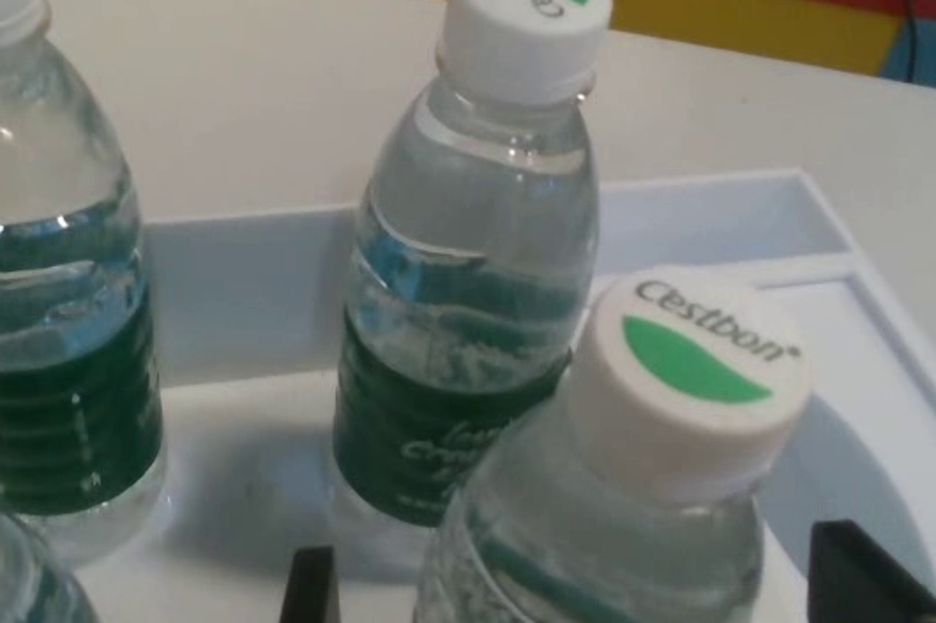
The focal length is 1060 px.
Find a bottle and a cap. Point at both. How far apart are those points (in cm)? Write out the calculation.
Bottle: at (7, 232), depth ~ 22.4 cm
Cap: at (691, 367), depth ~ 14.4 cm
Difference across the image ~ 12.3 cm
Depth difference = 22.4 - 14.4 = 8.0 cm
Total distance = sqrt(difference across the image**2 + depth difference**2) = sqrt(12.3**2 + 8.0**2) = 14.7 cm
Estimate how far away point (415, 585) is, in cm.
32.9
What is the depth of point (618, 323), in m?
0.149
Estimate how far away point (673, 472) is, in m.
0.148
